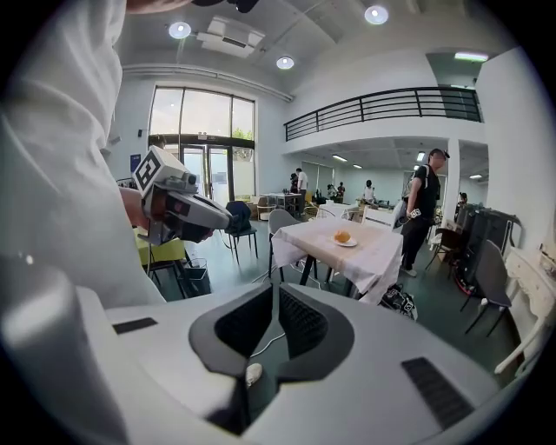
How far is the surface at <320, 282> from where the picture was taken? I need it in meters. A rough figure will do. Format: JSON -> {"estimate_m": 1.4}
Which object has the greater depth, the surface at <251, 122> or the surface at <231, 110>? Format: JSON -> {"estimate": "surface at <251, 122>"}
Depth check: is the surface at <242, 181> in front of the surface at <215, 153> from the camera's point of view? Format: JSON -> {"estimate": false}
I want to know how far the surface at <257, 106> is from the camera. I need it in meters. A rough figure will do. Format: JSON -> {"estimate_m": 4.0}
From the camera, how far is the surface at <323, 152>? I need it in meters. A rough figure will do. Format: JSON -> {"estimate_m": 5.2}
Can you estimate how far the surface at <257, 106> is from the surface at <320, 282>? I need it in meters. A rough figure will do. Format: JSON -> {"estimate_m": 5.8}
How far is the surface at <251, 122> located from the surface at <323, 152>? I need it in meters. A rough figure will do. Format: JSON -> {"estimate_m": 3.3}
